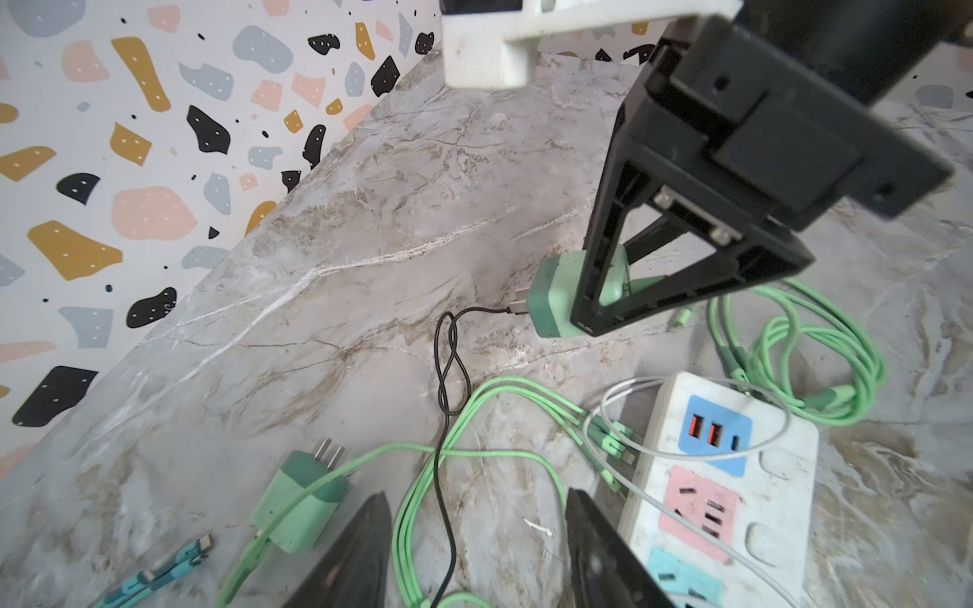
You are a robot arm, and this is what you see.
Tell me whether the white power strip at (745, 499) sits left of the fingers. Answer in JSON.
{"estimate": false}

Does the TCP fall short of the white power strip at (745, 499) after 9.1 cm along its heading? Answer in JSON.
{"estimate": false}

